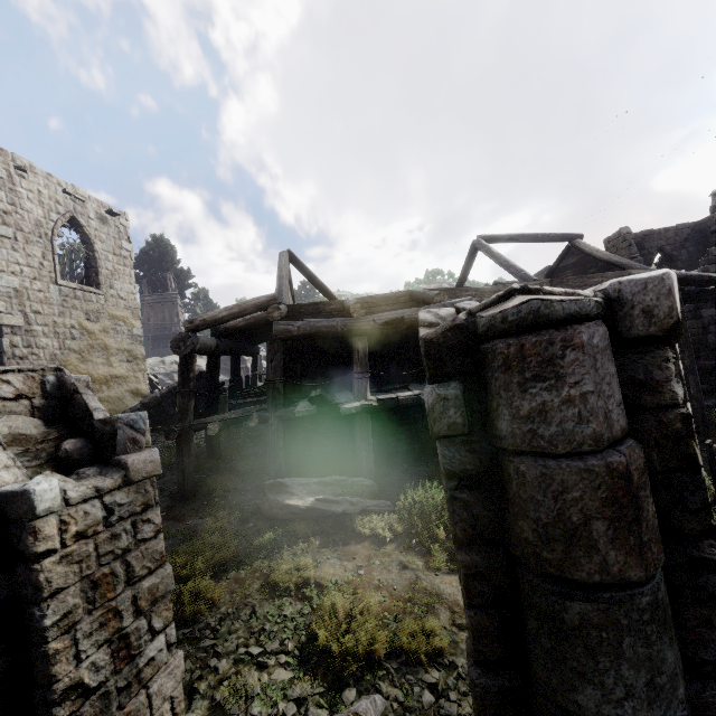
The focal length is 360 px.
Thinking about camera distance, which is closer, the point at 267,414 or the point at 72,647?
the point at 72,647

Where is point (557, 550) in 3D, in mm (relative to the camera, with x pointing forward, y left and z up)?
(1712, -955, -923)

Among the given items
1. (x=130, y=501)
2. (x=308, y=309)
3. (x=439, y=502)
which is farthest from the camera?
(x=308, y=309)

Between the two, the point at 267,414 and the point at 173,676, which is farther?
the point at 267,414

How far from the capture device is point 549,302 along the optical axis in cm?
173

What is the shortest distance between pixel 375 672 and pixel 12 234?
647 inches

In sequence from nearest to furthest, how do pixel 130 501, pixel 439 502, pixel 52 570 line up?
1. pixel 52 570
2. pixel 130 501
3. pixel 439 502

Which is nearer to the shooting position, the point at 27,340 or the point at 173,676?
the point at 173,676

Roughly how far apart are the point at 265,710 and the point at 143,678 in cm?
138

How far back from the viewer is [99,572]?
3.38 metres

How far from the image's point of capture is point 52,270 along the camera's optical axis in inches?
526

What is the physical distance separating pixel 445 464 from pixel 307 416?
7.49 metres

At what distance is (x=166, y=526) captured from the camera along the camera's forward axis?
7902mm

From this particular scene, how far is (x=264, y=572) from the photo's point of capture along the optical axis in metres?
6.27

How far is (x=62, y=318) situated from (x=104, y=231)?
16.4ft

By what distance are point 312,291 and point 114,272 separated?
4412 centimetres

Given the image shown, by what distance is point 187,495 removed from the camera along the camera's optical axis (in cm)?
909

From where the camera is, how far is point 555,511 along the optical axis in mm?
1716

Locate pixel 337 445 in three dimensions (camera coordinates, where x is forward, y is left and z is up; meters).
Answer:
(11.48, 0.66, -2.82)

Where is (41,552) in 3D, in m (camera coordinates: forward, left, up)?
(2.97, 2.62, -1.61)

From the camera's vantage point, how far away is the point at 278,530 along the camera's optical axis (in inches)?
299

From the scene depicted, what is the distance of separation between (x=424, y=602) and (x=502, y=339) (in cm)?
537

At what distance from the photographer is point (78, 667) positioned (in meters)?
3.09
